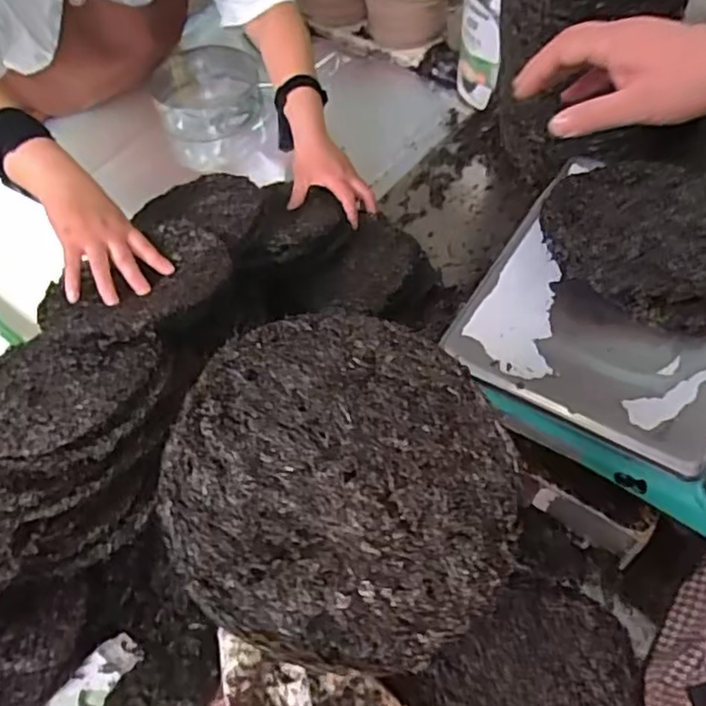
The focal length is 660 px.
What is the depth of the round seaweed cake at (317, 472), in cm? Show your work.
Endpoints: (339, 311), (339, 673)
Physical span ~ 20.7 cm
Span in pixels = 673 - 311 = 362 px
Distance from the camera = focal length * physical span / span in pixels = 660 * 20.7 / 362 = 37.7 cm
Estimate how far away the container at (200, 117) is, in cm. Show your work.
Endpoints: (207, 45), (207, 172)
Physical span ~ 21.7 cm
Span in pixels = 172 - 45 = 127 px
Distance from the camera = focal length * physical span / span in pixels = 660 * 21.7 / 127 = 112.8 cm
